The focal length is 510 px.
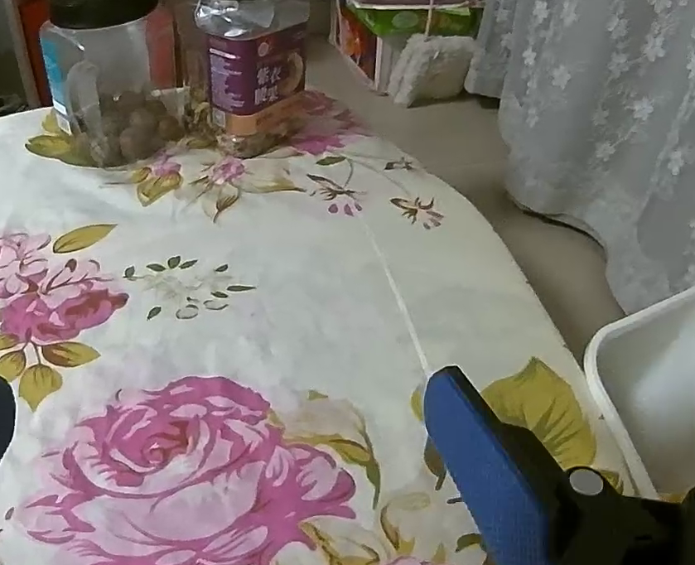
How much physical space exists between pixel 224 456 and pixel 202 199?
0.214m

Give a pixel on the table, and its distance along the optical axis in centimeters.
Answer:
[147, 217], 37.3 centimeters

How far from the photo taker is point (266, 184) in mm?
420

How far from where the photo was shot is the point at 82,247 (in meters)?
0.344

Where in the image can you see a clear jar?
(107, 65)

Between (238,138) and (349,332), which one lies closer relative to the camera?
(349,332)

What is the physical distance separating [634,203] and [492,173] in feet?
0.985

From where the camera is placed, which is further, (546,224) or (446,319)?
(546,224)

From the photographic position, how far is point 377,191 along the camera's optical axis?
0.431 metres

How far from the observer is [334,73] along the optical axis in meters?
1.140

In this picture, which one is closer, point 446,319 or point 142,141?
point 446,319

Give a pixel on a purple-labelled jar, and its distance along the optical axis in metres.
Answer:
(248, 51), 0.374 metres

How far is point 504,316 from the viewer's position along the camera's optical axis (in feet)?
1.177

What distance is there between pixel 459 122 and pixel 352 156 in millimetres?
661

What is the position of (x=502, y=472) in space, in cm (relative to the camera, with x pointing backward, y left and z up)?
(-8.6, -3.0, -3.4)

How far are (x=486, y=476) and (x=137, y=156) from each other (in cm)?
42.3

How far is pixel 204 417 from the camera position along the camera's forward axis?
0.280 meters

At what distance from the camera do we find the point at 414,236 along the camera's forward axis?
0.404 metres

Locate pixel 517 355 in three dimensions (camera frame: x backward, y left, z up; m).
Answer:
(-0.337, -0.119, -0.051)

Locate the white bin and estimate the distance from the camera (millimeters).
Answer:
[644,340], 409 millimeters

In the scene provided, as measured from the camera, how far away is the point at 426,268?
0.381 m
